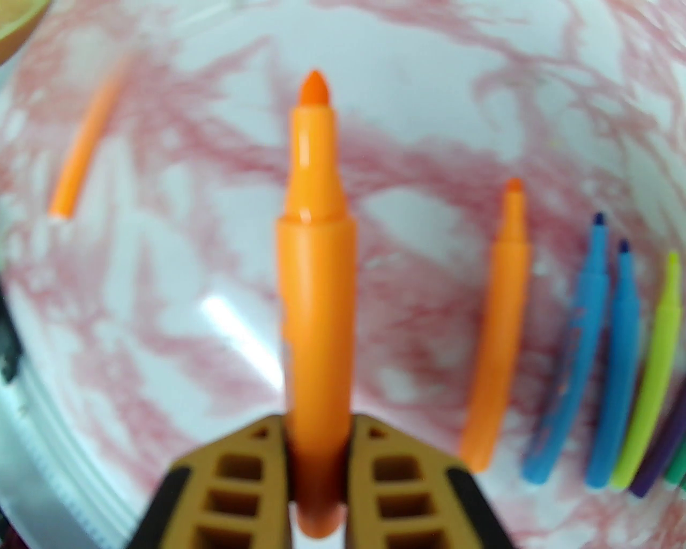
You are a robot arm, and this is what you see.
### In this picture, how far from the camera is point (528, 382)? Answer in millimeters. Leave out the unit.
124

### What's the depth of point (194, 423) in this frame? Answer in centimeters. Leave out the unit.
16.1

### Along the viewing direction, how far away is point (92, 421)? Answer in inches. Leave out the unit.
7.2

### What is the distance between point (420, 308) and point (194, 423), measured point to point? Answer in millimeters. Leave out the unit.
125

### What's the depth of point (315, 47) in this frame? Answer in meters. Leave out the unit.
0.151

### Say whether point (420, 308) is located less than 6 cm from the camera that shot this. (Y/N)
N

